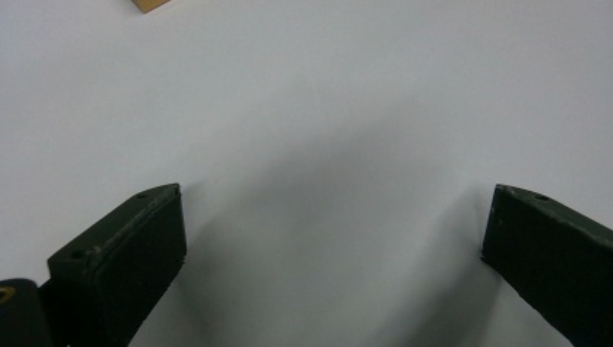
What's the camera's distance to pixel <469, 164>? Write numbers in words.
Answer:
one hundred fifteen millimetres
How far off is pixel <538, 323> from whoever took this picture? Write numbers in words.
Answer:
eighty-one millimetres
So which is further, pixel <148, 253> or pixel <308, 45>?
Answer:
pixel <308, 45>
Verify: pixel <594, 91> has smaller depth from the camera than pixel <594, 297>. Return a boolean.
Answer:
false
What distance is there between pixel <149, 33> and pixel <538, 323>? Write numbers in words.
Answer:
one hundred eighty millimetres
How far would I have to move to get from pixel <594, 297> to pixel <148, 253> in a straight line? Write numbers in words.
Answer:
ninety-four millimetres
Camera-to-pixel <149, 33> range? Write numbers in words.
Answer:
one hundred forty-four millimetres
